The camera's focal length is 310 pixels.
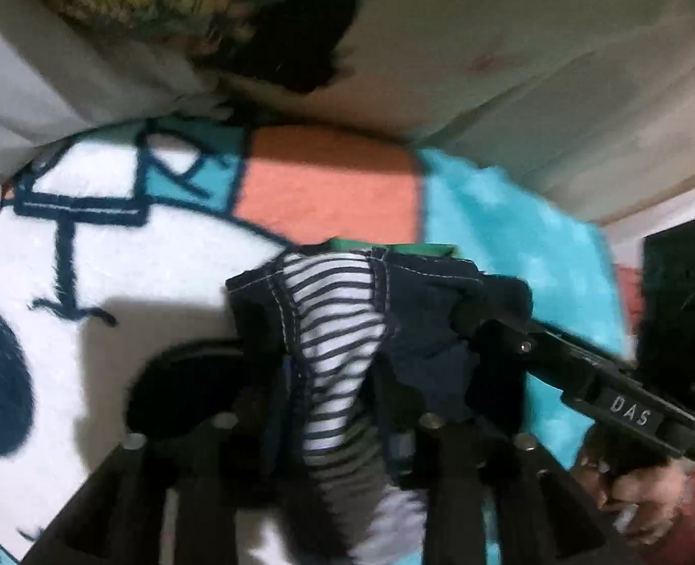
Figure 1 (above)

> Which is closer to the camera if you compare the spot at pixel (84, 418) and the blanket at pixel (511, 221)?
It looks like the spot at pixel (84, 418) is nearer.
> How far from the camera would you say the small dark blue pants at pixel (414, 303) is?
Around 142 mm.
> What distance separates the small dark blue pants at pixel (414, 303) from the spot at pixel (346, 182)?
Approximately 102 mm.
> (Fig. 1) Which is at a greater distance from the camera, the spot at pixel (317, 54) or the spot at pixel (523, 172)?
The spot at pixel (523, 172) is further.
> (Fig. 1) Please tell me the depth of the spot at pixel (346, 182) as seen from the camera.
202 mm from the camera.
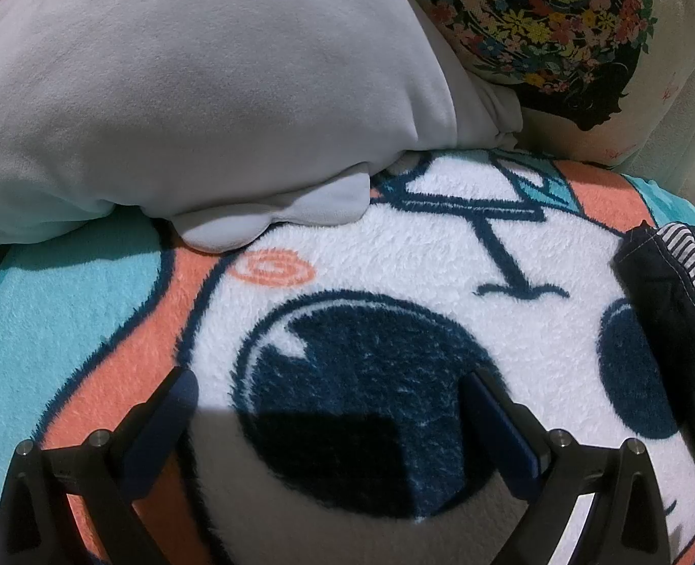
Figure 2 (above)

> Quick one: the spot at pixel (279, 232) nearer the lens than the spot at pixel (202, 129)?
No
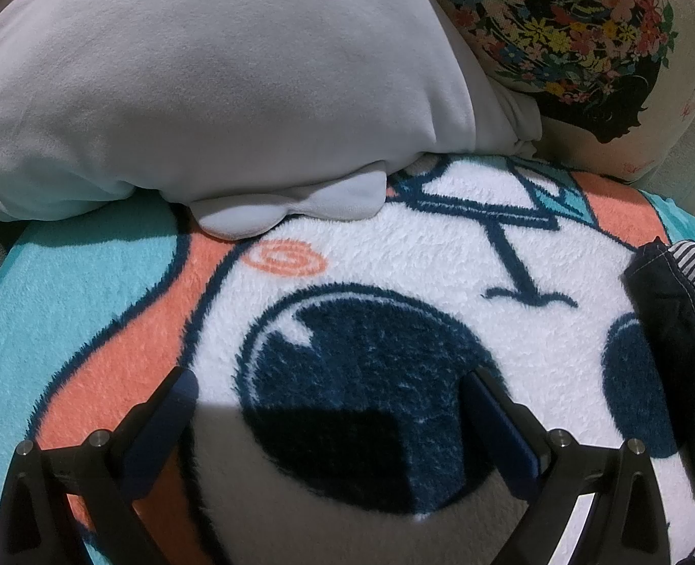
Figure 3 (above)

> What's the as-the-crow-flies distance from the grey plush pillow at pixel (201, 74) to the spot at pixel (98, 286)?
Approximately 117 mm.
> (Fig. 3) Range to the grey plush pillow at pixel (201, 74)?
Maybe 87 mm.
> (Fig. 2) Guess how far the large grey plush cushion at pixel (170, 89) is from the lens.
83 mm, roughly.
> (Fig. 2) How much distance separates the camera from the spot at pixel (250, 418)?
About 99 mm from the camera.
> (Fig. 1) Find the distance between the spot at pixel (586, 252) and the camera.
It's about 400 mm away.
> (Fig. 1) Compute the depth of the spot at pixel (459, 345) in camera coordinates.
Around 152 mm.
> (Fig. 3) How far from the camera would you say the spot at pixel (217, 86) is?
The spot at pixel (217, 86) sits about 94 mm away.
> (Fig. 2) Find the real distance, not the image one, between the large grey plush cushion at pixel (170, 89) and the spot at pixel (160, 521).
Somewhere around 154 mm.
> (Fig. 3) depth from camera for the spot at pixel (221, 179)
133 mm.
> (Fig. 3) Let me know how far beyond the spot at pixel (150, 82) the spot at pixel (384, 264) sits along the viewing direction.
Just about 62 mm.
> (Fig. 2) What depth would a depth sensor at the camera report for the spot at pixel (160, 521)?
It's 70 mm away.
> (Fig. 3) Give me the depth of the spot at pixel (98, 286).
The spot at pixel (98, 286) sits about 126 mm away.
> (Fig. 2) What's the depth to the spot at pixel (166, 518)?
Close to 71 mm.
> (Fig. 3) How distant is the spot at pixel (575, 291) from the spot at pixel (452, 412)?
Just about 101 mm.
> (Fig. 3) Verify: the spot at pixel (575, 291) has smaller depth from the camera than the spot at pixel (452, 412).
No
